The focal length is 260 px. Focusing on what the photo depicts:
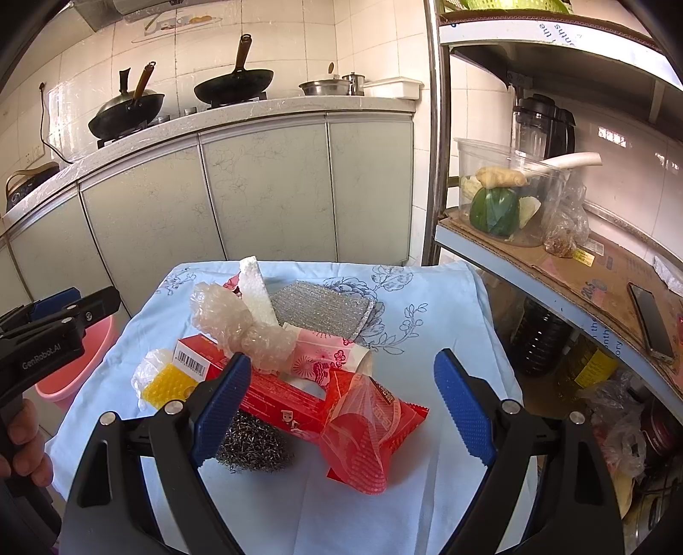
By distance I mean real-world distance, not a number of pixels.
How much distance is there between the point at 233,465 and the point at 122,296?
766 millimetres

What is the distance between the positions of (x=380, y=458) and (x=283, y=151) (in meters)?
0.784

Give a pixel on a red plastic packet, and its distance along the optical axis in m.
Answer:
(367, 431), 0.147 m

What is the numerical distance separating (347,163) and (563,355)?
92.5 centimetres

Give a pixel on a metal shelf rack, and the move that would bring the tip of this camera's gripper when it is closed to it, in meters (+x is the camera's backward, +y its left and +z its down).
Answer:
[529,282], offset (-0.205, -0.290, -0.035)

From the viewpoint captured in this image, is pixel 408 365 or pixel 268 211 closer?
pixel 408 365

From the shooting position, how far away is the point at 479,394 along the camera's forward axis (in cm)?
7.6

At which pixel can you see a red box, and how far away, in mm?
[273,393], 177 mm

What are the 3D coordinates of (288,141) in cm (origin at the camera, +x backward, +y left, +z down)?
(-69.8, 16.2, -41.9)

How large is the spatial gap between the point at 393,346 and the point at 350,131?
2.487ft

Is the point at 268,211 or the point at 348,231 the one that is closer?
the point at 268,211

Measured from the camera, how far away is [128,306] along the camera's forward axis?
0.645 meters

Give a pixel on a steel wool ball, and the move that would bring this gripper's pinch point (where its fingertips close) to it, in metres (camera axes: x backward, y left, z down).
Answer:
[252,444], offset (-0.032, 0.068, 0.085)

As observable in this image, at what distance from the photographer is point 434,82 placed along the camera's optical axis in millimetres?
341

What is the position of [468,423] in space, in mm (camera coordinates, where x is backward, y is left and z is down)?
(-75, -44, 50)

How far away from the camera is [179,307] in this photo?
34.7 cm

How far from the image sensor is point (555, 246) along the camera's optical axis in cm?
33.7

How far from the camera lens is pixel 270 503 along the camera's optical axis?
0.473ft

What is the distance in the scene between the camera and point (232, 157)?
639mm

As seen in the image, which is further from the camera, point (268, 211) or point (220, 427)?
point (268, 211)

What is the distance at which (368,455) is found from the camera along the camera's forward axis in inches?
5.89
